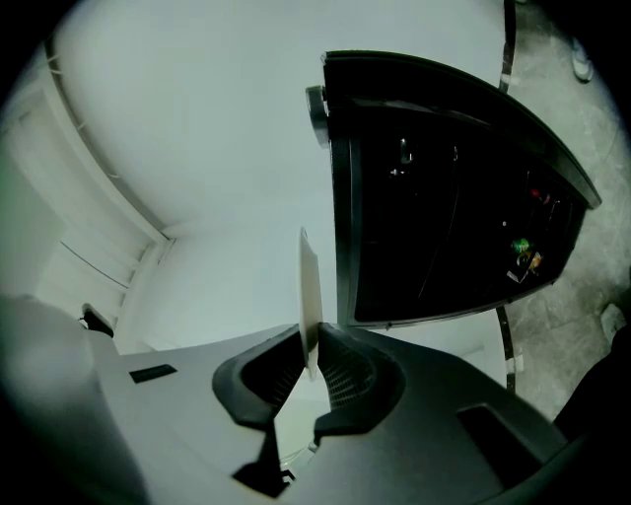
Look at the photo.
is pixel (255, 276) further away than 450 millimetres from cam yep
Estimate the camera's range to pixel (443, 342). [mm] around 525 millimetres
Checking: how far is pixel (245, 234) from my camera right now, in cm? around 109.1 centimetres
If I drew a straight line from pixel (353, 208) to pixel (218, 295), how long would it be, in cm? around 101.8 centimetres
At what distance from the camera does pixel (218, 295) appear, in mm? around 851 millimetres
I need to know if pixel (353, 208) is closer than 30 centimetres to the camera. yep
